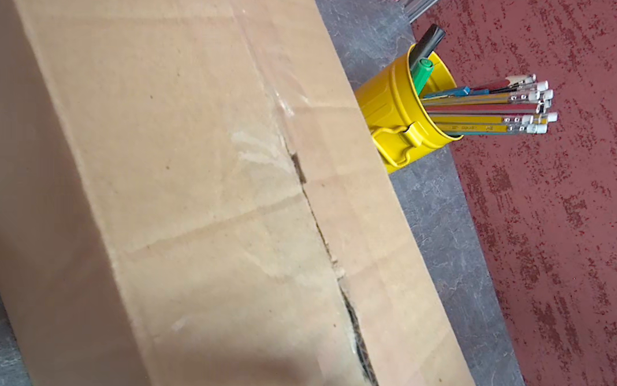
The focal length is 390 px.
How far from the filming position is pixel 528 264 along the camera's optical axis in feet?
2.162

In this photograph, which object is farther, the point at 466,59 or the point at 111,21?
the point at 466,59

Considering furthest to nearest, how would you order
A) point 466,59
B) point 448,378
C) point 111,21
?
point 466,59 > point 448,378 > point 111,21

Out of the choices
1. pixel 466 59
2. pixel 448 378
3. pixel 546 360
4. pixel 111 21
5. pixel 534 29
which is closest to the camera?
pixel 111 21

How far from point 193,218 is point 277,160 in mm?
38

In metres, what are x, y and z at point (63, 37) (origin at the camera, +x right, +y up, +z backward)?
(-0.062, 0.037, -0.094)

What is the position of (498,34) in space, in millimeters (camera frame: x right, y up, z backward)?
(285, 226, -714)

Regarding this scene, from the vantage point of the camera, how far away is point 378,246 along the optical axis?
6.09 inches

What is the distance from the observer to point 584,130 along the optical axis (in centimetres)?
62.9

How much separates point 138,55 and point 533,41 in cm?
70.1

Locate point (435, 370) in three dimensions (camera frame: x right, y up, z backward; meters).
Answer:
(0.048, -0.065, -0.156)

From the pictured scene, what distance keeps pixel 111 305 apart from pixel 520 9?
0.758m

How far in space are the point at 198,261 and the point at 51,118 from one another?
0.049 metres

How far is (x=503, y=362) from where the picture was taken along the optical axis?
0.565 meters

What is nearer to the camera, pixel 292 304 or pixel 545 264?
pixel 292 304

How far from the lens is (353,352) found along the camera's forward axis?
12.4 cm

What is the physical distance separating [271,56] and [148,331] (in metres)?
0.102

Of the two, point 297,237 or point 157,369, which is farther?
point 297,237

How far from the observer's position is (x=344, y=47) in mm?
562

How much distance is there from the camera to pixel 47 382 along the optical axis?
154 millimetres

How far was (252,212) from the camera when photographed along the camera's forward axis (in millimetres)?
115

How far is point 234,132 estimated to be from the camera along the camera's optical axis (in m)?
0.121

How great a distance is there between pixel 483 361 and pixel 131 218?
549mm
